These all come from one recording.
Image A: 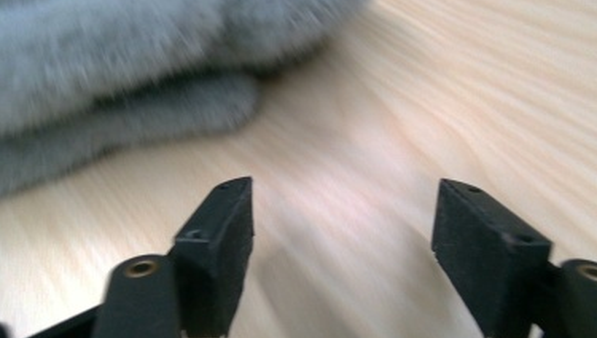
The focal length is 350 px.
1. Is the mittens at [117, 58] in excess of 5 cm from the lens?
yep
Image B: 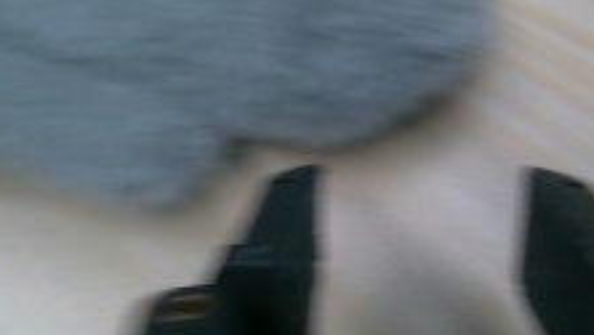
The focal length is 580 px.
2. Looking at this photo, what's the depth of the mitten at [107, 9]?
approx. 14.2 cm
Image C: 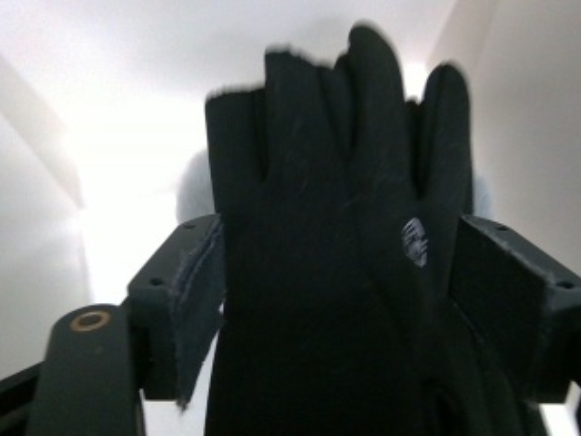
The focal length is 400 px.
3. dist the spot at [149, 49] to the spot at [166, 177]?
approx. 6.6 cm
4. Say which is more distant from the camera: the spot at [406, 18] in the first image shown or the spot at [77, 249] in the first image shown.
the spot at [406, 18] in the first image shown
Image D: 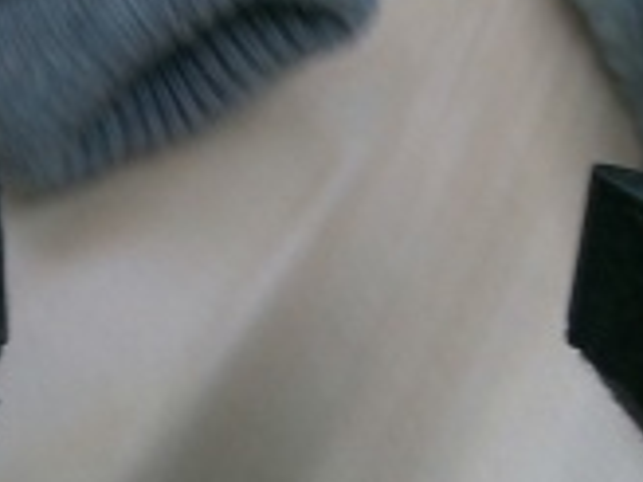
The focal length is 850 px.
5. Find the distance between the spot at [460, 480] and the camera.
approx. 15.8 cm
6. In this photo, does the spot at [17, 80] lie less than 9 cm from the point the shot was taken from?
nope
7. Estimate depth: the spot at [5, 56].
approx. 14.7 cm
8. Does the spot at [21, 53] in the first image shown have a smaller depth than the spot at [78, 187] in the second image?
yep
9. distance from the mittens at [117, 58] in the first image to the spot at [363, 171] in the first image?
approx. 9.2 cm
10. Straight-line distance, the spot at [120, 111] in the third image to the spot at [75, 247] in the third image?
approx. 7.6 cm
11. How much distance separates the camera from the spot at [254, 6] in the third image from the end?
approx. 13.8 cm
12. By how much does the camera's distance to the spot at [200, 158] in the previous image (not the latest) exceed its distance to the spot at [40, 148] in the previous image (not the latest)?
approx. 3.6 cm
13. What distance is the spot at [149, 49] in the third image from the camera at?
approx. 18.4 cm
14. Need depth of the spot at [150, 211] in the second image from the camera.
approx. 14.2 cm
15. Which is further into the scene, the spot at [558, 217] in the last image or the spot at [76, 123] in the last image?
the spot at [558, 217] in the last image
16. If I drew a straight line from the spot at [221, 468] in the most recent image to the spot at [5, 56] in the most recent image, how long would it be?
approx. 8.3 cm
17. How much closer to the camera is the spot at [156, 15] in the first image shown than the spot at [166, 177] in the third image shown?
10.8 cm
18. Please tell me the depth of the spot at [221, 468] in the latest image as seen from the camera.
approx. 15.1 cm
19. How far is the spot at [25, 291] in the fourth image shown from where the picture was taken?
approx. 15.6 cm
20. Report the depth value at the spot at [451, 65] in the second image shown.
approx. 13.6 cm
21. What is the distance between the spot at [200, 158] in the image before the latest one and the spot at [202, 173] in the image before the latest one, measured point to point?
approx. 0.9 cm
